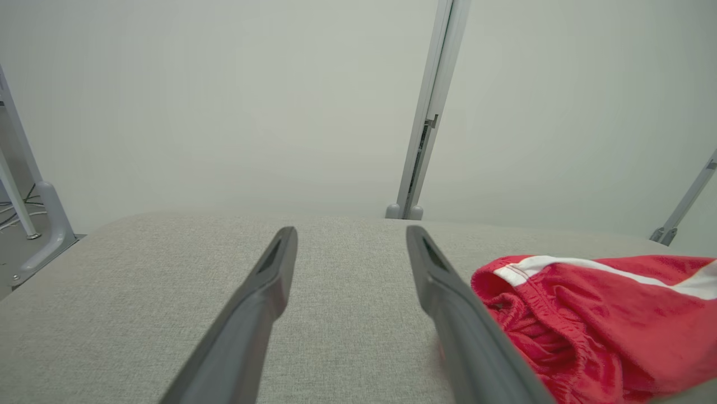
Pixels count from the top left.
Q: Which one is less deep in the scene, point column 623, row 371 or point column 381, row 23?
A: Point column 623, row 371
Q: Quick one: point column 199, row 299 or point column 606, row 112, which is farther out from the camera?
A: Point column 606, row 112
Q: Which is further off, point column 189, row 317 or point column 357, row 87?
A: Point column 357, row 87
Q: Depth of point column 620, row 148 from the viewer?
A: ~794 mm
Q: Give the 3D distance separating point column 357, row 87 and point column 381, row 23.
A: ~144 mm
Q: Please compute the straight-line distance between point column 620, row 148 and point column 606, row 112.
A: ~142 mm
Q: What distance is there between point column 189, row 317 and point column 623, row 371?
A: ~368 mm
